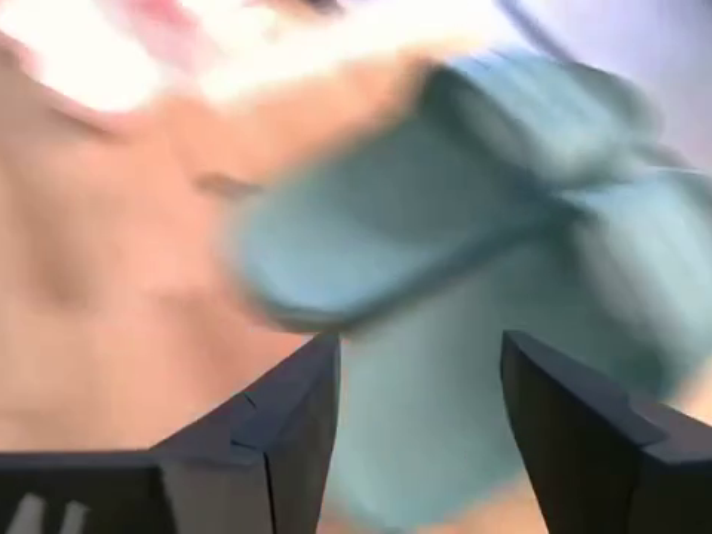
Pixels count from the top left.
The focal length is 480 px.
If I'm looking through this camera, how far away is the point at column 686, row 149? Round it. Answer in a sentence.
The point at column 686, row 149 sits about 162 centimeters away.
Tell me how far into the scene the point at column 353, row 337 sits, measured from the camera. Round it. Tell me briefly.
Looks like 21 centimeters.
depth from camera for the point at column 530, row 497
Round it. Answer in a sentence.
The depth is 21 centimeters.
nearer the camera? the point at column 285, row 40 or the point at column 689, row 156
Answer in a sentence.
The point at column 285, row 40 is closer.
